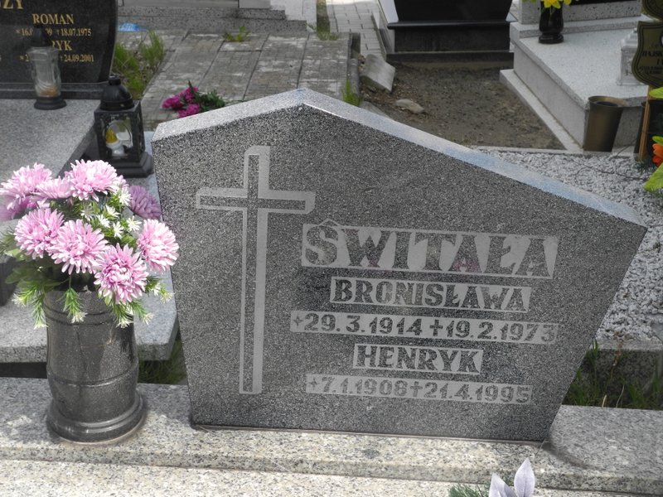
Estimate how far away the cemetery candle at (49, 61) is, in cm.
374.6
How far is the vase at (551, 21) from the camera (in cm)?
615.5
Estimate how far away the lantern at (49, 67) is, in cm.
374.6
